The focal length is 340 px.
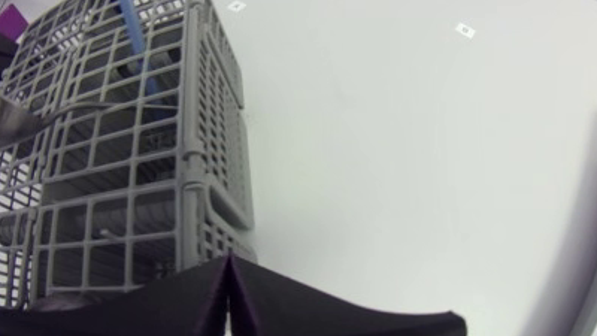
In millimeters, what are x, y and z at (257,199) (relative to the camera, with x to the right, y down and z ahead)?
(-28, 22, 234)

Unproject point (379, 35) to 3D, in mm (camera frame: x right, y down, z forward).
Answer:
(78, -119, 287)

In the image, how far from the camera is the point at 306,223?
0.732 feet

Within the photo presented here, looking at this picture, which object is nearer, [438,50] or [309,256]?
[309,256]

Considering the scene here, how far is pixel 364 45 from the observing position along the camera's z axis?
28.3cm

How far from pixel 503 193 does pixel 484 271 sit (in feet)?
0.19

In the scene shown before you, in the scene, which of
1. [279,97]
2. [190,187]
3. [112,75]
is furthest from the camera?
[279,97]

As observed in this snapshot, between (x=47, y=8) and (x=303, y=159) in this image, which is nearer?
(x=303, y=159)

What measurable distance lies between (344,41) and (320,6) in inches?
2.20

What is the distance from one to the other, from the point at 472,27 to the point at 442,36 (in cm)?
4.1

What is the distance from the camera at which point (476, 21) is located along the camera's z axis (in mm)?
285

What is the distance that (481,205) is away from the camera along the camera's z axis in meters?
0.21

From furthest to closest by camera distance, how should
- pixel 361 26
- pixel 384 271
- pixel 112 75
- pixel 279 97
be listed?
pixel 361 26, pixel 279 97, pixel 384 271, pixel 112 75

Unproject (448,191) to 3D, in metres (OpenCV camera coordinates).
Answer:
(0.105, 0.016, 0.220)

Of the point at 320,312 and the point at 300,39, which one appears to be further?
the point at 300,39

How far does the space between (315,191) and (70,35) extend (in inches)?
7.37

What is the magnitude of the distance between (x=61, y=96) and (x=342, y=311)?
159 mm

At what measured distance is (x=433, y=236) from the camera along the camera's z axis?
0.686 feet

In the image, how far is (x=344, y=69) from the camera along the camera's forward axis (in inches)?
10.78

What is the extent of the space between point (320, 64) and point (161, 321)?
0.26 m

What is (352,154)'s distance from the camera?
24.0cm

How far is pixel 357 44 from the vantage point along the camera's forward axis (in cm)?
28.5

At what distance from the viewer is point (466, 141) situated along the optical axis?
9.22 inches
